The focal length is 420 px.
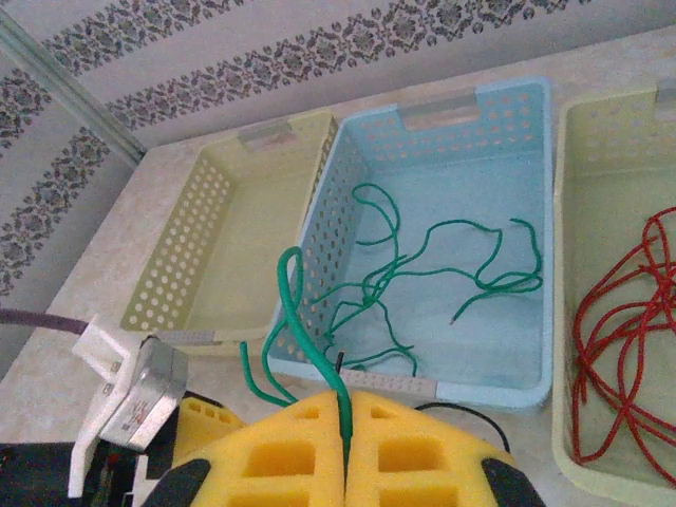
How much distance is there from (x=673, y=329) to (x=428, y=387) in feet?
0.54

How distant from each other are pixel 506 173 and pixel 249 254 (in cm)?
31.6

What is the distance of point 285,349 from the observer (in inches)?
13.75

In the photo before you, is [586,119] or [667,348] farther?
[586,119]

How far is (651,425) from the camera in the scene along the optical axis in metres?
0.27

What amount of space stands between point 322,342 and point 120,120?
2.325ft

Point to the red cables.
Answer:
(614, 317)

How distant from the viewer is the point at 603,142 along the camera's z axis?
354 mm

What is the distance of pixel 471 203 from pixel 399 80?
0.932 ft

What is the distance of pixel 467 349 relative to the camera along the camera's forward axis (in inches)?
13.63

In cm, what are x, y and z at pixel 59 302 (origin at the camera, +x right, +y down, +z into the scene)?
(-45.8, 7.3, 67.6)

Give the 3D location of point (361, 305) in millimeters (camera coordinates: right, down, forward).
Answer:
(23, 47, 407)

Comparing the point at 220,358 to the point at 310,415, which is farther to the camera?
the point at 220,358

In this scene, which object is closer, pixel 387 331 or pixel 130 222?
pixel 387 331

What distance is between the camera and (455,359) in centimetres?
34.6

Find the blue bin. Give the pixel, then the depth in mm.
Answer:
(508, 392), 241 mm

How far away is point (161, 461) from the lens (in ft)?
0.86

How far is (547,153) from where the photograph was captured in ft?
1.05

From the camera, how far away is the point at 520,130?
0.41 m
